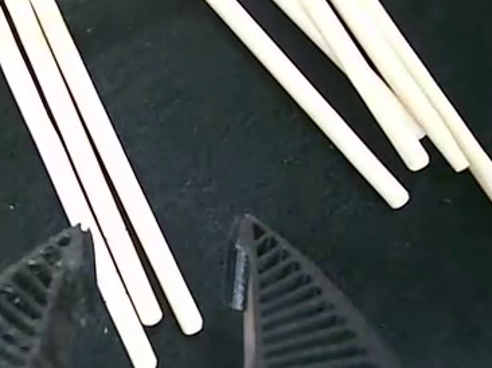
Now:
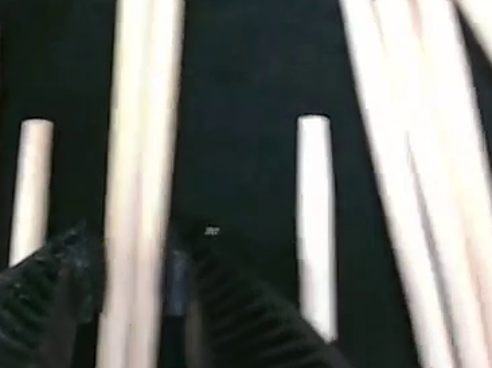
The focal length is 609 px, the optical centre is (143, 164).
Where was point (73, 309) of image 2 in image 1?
on the gripper
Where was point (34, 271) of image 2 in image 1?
on the gripper
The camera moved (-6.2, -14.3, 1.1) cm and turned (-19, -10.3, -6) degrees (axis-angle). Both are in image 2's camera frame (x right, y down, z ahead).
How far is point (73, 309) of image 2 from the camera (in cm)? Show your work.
Match in image 1: it moves with the camera, so can't triangulate
Depth by eye ~ 11.5 cm
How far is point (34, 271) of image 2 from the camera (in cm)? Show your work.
Match in image 1: it moves with the camera, so can't triangulate
Depth by eye ~ 11.2 cm
